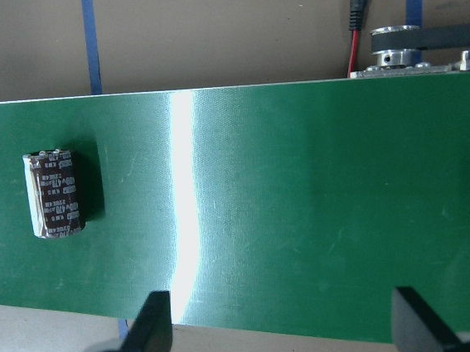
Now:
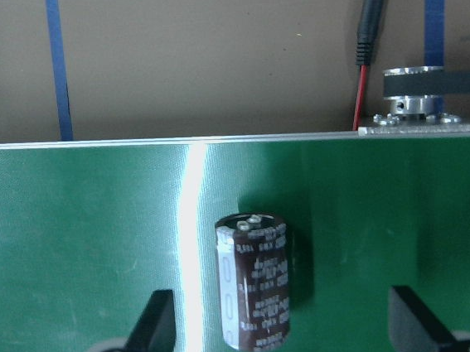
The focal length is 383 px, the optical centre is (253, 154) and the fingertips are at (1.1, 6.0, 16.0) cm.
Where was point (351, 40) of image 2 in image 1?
[344, 10]
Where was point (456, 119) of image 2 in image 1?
[426, 64]
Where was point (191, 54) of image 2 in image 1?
[208, 23]
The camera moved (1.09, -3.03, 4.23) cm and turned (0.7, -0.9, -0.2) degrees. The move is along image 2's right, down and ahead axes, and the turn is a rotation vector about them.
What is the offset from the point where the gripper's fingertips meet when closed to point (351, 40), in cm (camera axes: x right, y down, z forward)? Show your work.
Match in image 1: (344, 10)
Lens distortion: small
With the camera's turn undone = (344, 10) rotated by (-0.7, 0.9, 0.2) degrees = (350, 15)
Disparity in y = 15 − 40 = -25 px
Pixels from centre = 15 − 154 = -139 px
Depth = (focal length × move down − pixels from centre × move ahead) / disparity = (383 × (-3.03) − (-139) × 4.23) / (-25) = (-1160.49 − (-587.97)) / (-25) = -572.52 / (-25) = 22.9 cm
Right of the camera = (x − centre x) × depth / focal length = (351 − 253) × 22.9 / 383 = 5.9 cm
Down from the camera = (y − centre y) × depth / focal length = (40 − 154) × 22.9 / 383 = -6.8 cm
Offset = (right, down, depth) − fingertips = (5.9, -6.8, 22.9) − (1.1, 6.0, 16.0) = (4.8, -12.8, 6.9) cm
Between the fingers? no
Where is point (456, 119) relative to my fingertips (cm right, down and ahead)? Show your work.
Match in image 1: (426, 64)
Lens distortion: small
With the camera's turn undone = (426, 64) rotated by (-0.7, 0.9, 0.2) degrees = (433, 69)
Disparity in y = 69 − 119 = -50 px
Pixels from centre = 69 − 154 = -85 px
Depth = (focal length × move down − pixels from centre × move ahead) / disparity = (383 × (-3.03) − (-85) × 4.23) / (-50) = (-1160.49 − (-359.55)) / (-50) = -800.94 / (-50) = 16.0 cm
Right of the camera = (x − centre x) × depth / focal length = (456 − 253) × 16.0 / 383 = 8.5 cm
Down from the camera = (y − centre y) × depth / focal length = (119 − 154) × 16.0 / 383 = -1.5 cm
Offset = (right, down, depth) − fingertips = (8.5, -1.5, 16.0) − (1.1, 6.0, 16.0) = (7.4, -7.5, 0.0) cm
Between the fingers? no
